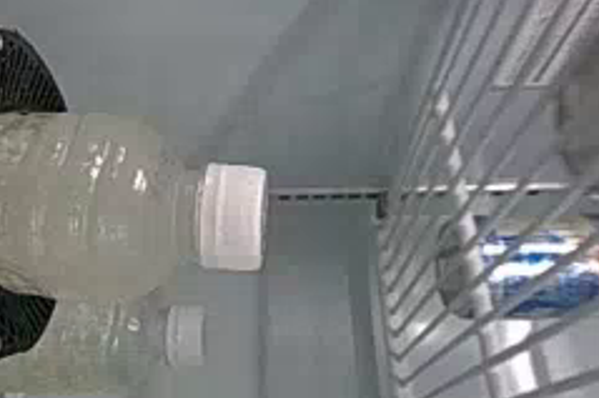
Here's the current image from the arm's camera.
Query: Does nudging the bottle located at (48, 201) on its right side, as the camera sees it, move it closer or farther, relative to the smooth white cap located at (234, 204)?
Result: farther
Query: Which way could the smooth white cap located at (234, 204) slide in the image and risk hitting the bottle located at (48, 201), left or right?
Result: left
